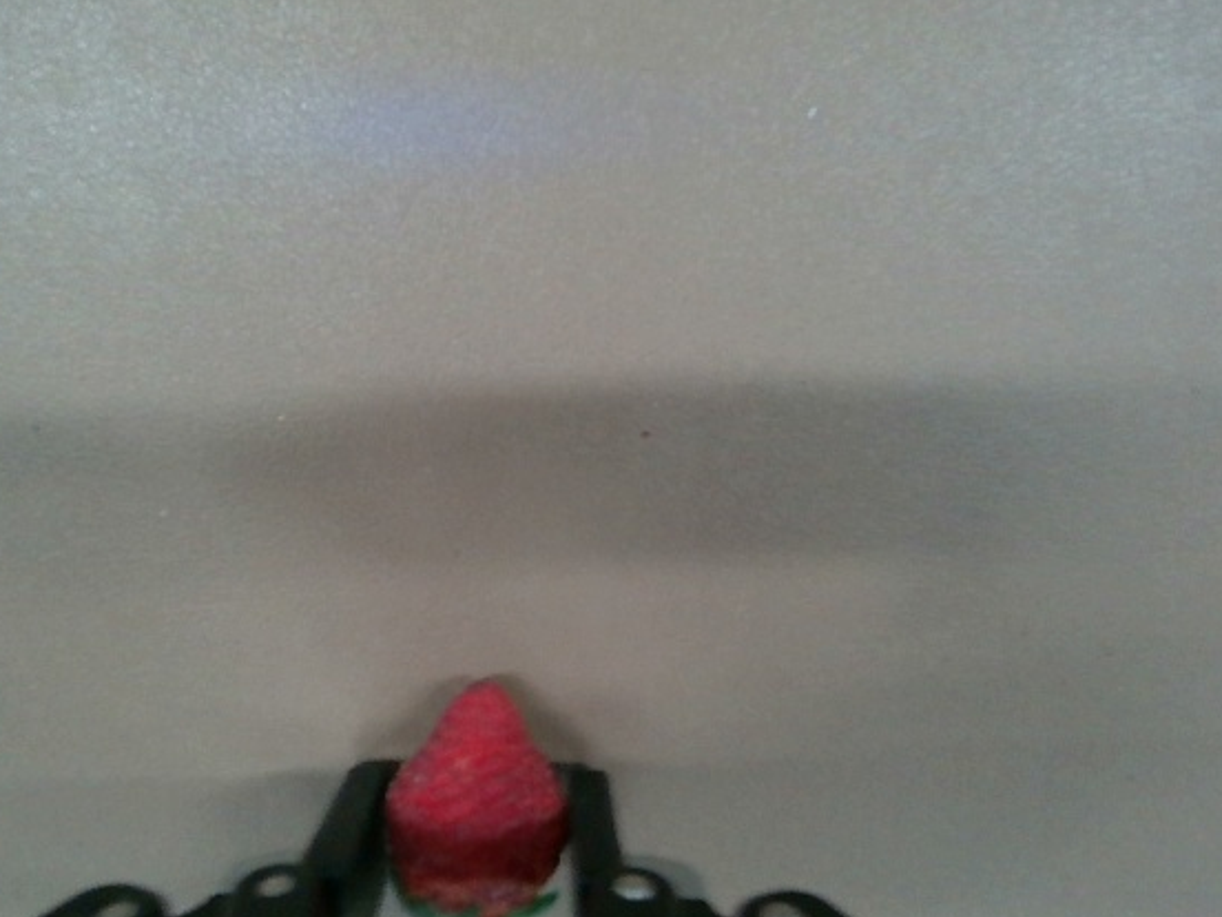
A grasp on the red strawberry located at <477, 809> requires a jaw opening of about 30 millimetres.
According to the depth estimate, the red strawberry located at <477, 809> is 136 millimetres from the camera.
